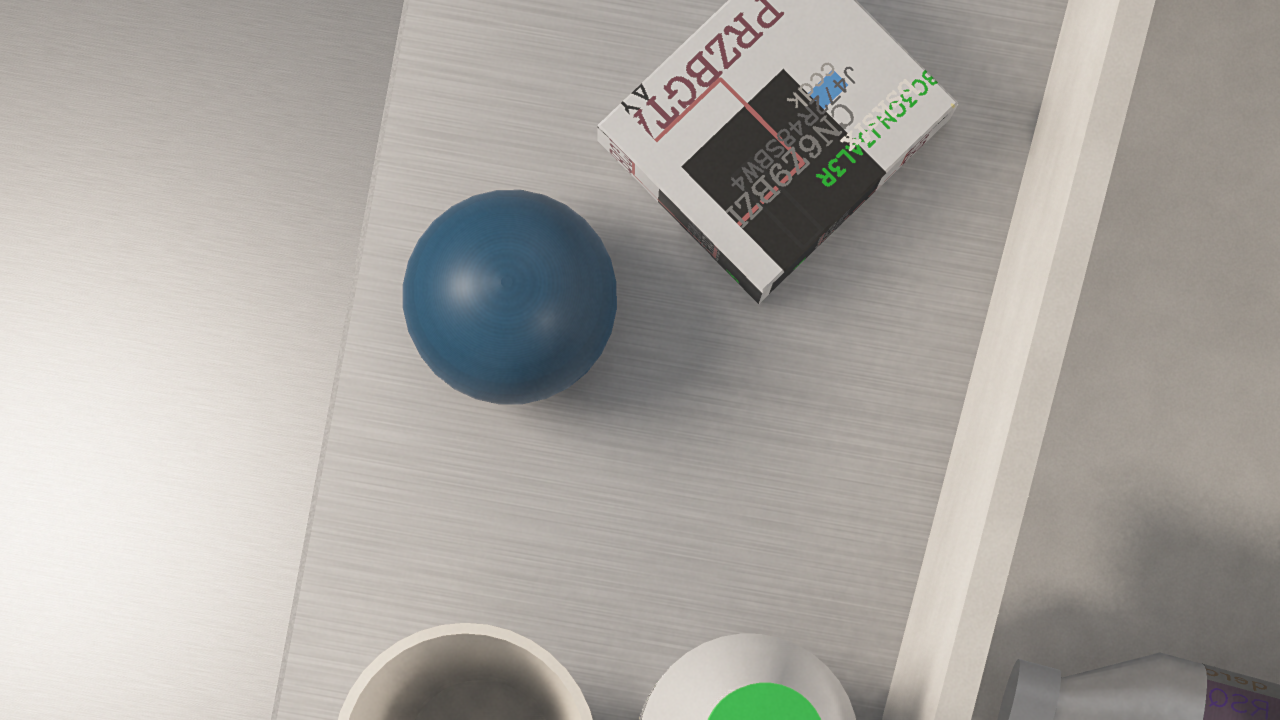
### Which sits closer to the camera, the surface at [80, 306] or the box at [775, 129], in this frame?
The box at [775, 129].

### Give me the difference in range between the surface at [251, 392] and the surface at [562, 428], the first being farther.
0.700 meters.

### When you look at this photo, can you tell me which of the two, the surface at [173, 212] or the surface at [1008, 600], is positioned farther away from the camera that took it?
The surface at [173, 212].

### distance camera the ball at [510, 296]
0.970 meters.

